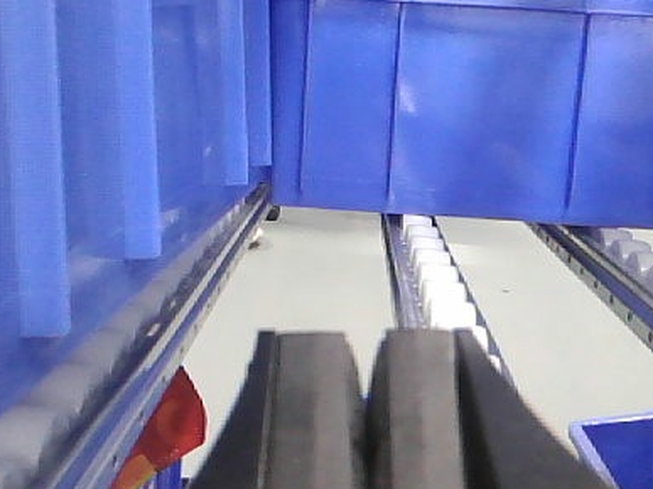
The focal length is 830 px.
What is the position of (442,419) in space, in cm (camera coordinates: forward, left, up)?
(9.1, -1.2, -1.9)

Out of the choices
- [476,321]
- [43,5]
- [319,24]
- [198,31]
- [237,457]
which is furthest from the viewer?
[319,24]

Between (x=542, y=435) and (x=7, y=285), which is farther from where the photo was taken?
(x=7, y=285)

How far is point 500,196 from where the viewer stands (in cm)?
63.2

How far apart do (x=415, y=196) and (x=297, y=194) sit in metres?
0.092

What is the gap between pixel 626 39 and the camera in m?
0.597

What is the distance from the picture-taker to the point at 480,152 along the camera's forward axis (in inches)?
24.71

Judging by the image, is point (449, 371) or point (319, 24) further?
point (319, 24)

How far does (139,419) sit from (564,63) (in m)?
0.413

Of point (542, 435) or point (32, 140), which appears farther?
point (32, 140)

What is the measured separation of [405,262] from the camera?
56.0 centimetres

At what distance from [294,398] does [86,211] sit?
0.672ft

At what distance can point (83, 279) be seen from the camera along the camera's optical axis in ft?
0.930

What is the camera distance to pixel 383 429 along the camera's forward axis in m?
0.090

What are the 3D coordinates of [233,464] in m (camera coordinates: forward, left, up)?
(0.087, 0.009, -0.022)

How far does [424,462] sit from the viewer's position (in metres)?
0.086

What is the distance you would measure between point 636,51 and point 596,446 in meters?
0.633

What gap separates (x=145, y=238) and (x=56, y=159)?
0.273ft

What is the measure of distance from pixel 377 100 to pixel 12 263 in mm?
424

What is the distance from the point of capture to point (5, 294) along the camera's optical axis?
0.233m

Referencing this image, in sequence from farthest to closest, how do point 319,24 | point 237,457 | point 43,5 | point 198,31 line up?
point 319,24 > point 198,31 > point 43,5 > point 237,457

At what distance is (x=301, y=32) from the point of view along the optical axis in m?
0.622

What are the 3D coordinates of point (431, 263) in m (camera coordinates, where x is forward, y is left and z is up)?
(0.541, -0.068, -0.012)
